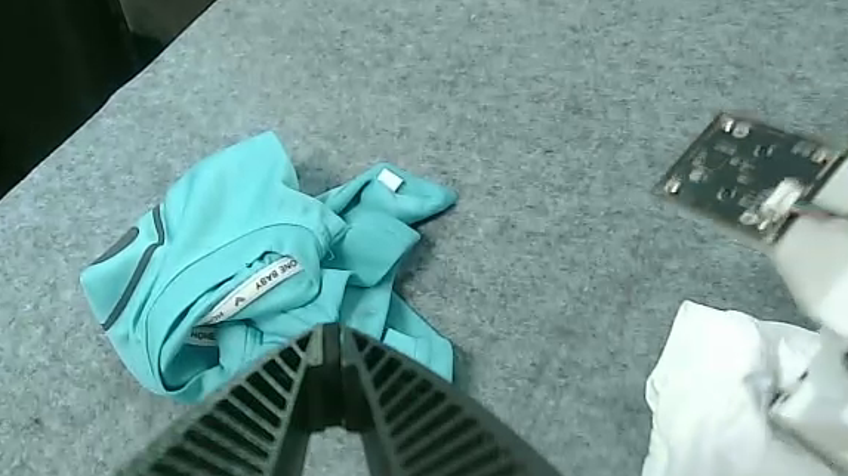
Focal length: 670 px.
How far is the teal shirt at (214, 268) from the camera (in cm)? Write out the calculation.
True size ≈ 16.7 cm
Endpoints: (81, 280), (406, 252)
Size in pixels = sqrt((406 - 81)^2 + (280 - 252)^2) = 326 px
Distance = focal length * true size / size in pixels = 670 * 16.7 / 326 = 34.3 cm
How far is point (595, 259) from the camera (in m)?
0.347
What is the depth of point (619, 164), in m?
0.379
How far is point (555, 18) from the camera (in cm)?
45.7
